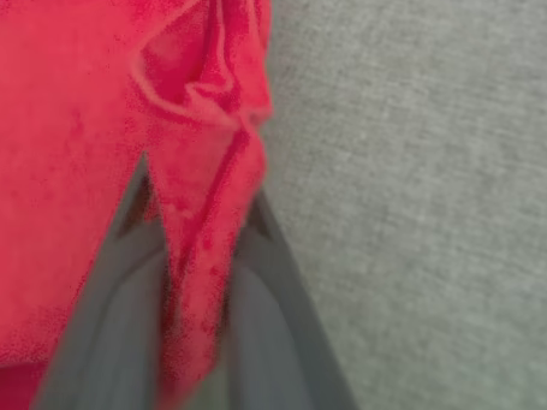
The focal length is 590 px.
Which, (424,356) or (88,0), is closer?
(424,356)

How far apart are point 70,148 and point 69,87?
0.016m

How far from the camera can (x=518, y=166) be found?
0.120 m

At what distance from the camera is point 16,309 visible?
0.100 meters

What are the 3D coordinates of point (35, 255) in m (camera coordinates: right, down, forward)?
(-0.044, 0.009, 0.105)

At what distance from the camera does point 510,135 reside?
123 mm

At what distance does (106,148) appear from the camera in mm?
115

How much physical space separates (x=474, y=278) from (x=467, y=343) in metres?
0.012

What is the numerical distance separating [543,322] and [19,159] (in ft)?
0.331

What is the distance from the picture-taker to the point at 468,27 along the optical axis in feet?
0.443

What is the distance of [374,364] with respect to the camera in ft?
0.349

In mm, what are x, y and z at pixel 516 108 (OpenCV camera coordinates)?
(49, -20, 126)

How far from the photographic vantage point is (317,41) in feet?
0.439

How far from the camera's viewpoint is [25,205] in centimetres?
11.0

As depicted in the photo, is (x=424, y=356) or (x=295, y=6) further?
(x=295, y=6)

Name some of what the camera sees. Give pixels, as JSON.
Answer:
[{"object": "fabric", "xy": [203, 218]}]

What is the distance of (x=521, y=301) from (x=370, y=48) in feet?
0.197
